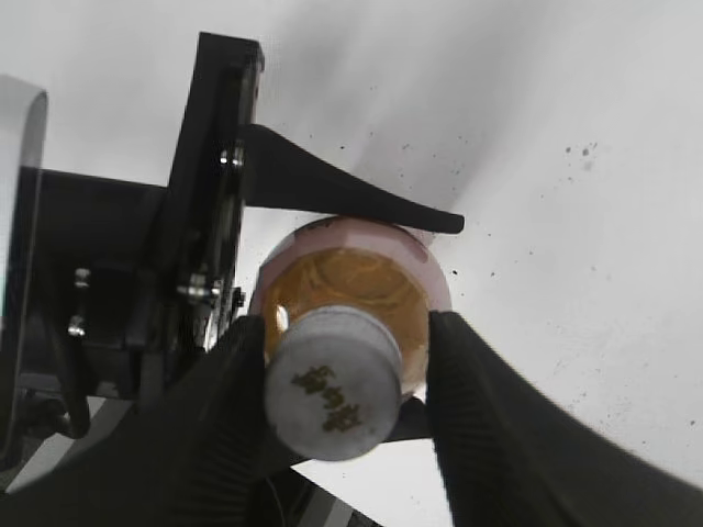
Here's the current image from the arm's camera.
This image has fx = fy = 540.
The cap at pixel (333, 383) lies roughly 2 cm from the fingertips.
